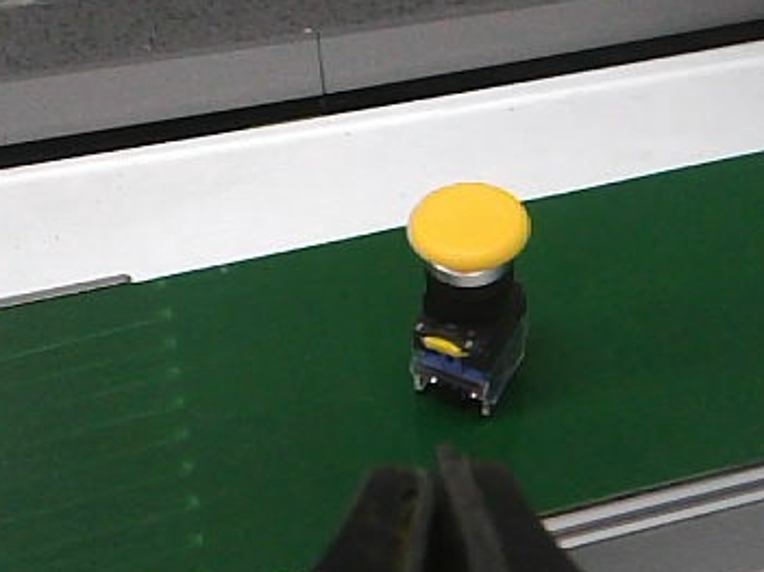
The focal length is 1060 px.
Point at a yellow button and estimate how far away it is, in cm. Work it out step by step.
Pixel: (466, 229)
Endpoints: (410, 242), (526, 213)
Size in the image = √((526 - 410)² + (242 - 213)²) = 120 px
True size ≈ 3.5 cm
Distance from the camera = focal length · true size / size in the image = 1060 · 3.5 / 120 = 30.9 cm
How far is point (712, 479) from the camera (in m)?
0.351
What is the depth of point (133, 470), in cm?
36.2
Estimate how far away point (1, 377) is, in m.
0.394
